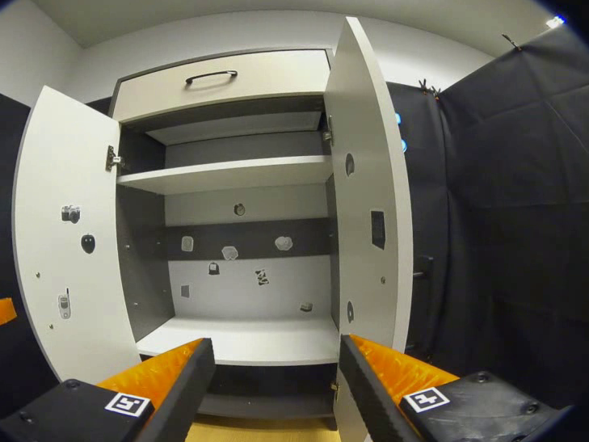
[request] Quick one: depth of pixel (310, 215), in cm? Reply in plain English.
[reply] The camera sees pixel (310, 215) at a depth of 72.9 centimeters.
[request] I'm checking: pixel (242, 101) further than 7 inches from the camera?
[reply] yes
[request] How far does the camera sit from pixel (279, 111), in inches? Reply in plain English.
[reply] From the viewpoint of this photo, pixel (279, 111) is 20.5 inches away.
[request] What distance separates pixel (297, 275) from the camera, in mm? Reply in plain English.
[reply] Measured from the camera, pixel (297, 275) is 725 millimeters away.
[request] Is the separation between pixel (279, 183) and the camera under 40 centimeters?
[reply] no
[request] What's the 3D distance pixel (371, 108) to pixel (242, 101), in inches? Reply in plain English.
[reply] The 3D distance between pixel (371, 108) and pixel (242, 101) comes to 12.3 inches.
